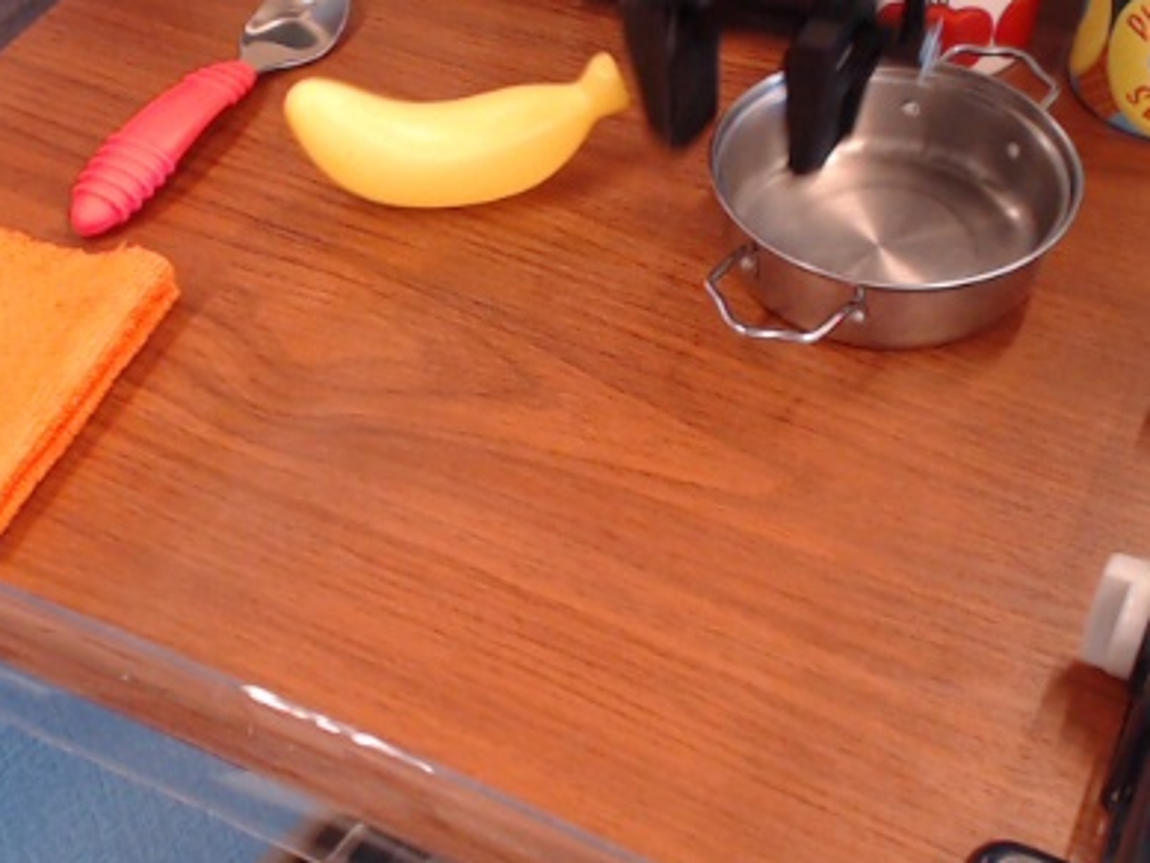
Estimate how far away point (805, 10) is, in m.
0.464
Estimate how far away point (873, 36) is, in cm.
45.5
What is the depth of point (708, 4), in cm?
47.8
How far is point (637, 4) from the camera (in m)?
0.479
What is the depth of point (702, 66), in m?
0.504
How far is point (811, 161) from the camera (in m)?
0.479
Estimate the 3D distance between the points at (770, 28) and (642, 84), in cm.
4.2
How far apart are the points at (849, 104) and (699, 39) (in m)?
0.046
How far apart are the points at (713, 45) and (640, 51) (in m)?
0.029
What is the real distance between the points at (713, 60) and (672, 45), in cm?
2.7
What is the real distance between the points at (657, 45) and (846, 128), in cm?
5.7
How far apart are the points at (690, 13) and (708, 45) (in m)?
0.022
